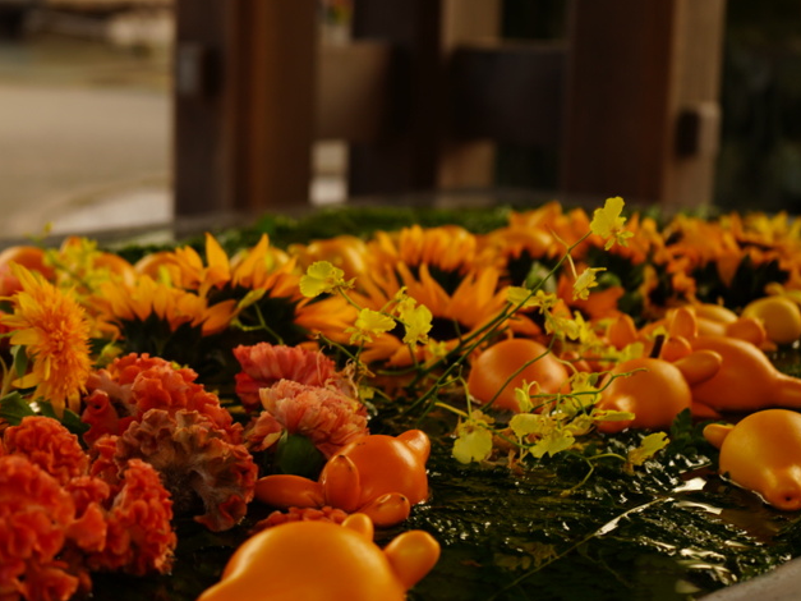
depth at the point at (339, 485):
79.7 cm
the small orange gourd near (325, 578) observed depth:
70.3 cm
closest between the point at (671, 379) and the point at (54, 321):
The point at (54, 321)
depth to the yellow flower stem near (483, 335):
91.4 cm
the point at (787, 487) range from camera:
84.2 cm
